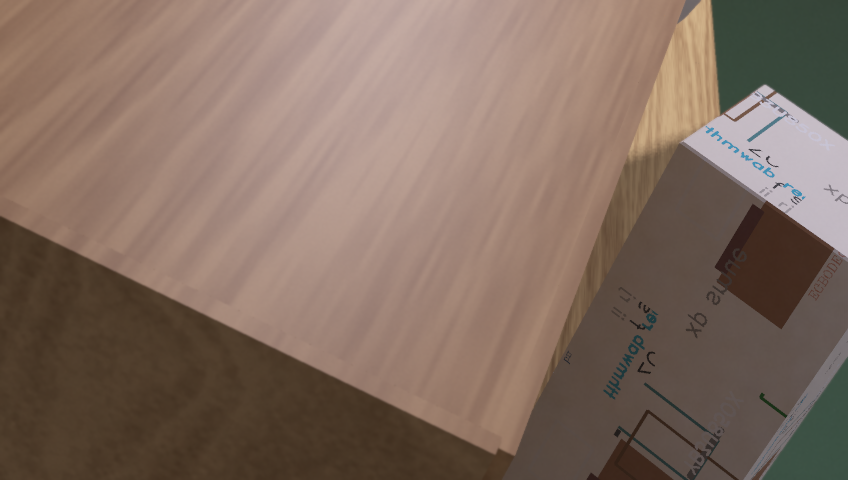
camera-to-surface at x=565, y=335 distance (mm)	745
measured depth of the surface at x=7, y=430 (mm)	338
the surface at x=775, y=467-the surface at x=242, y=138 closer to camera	surface at x=242, y=138
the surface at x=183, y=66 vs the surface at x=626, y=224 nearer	surface at x=183, y=66
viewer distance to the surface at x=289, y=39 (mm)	385
